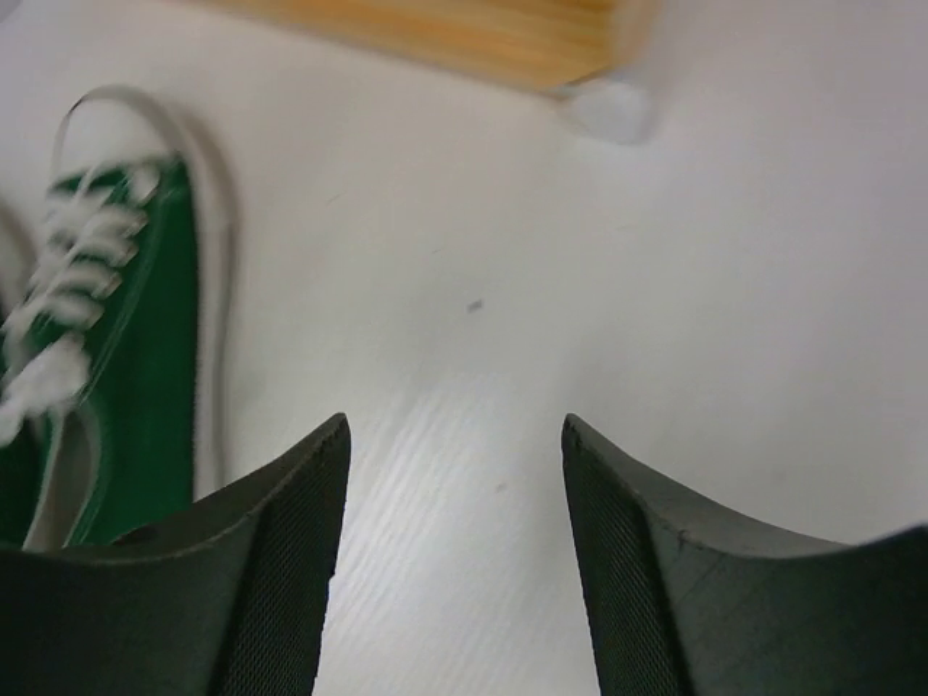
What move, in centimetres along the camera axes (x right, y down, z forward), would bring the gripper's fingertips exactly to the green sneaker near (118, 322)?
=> [-15.7, -3.3, 11.1]
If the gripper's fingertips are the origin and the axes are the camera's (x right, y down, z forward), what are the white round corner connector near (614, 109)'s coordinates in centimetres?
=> [7.4, -13.5, 11.9]
